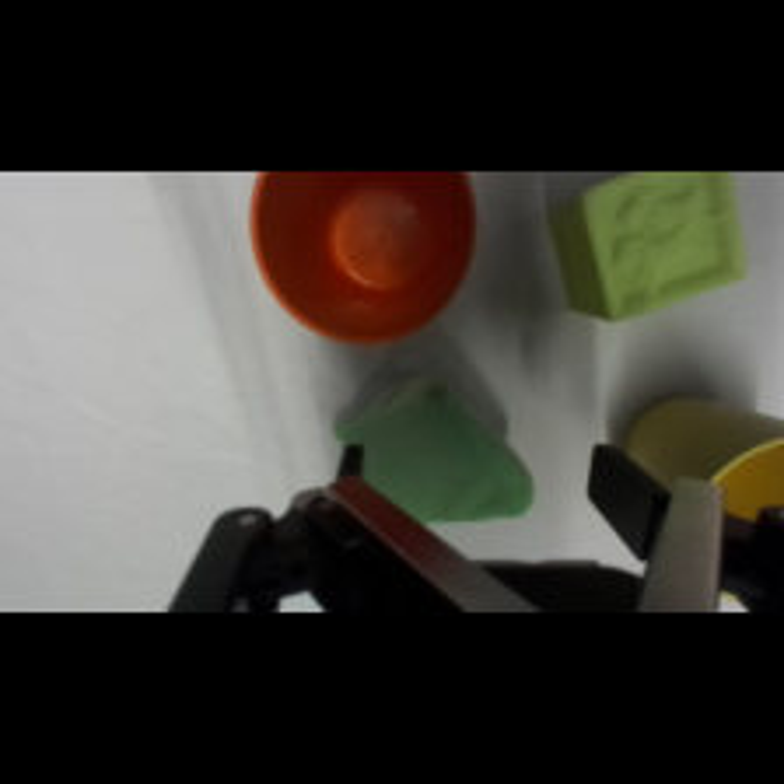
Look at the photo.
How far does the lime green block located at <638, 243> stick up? 2.0 in
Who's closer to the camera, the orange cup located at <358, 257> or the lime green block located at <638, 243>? the lime green block
